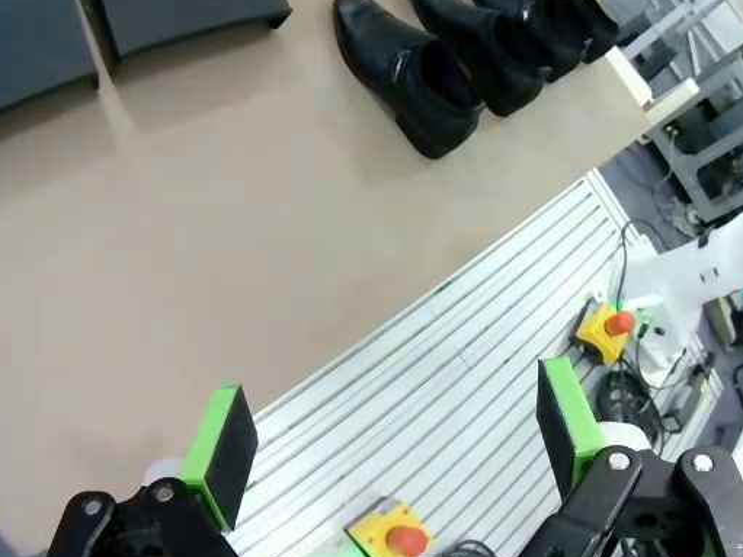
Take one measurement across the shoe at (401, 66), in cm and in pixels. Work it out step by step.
Physical size ≈ 10.3 cm
Edges: (373, 90), (437, 37)
Size in pixels = √((437 − 373)² + (90 − 37)²) = 83 px
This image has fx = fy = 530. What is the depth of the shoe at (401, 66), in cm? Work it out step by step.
Depth = focal length × physical size / size in pixels = 530 × 10.3 / 83 = 65.8 cm
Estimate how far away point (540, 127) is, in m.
0.79
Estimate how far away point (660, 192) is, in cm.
257.7
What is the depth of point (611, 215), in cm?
100.8
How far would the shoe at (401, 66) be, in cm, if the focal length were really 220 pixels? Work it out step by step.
Depth = focal length × physical size / size in pixels = 220 × 10.3 / 83 = 27.3 cm
